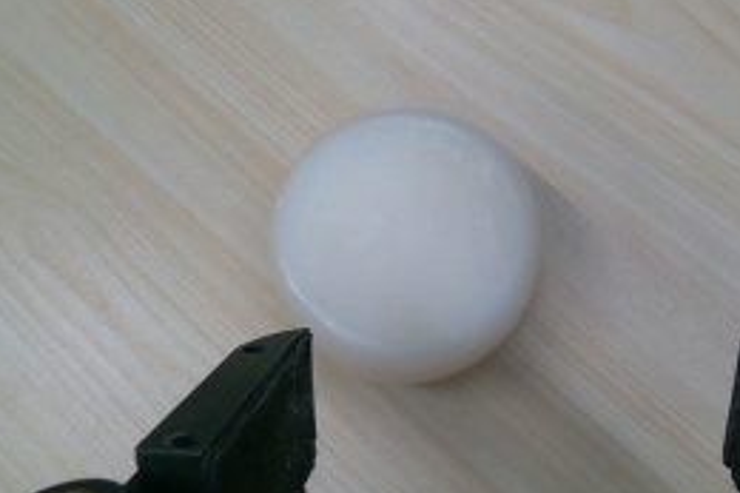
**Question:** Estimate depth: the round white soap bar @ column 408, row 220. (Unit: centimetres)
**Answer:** 14.1 centimetres

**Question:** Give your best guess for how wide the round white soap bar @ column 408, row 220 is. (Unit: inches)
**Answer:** 2.4 inches

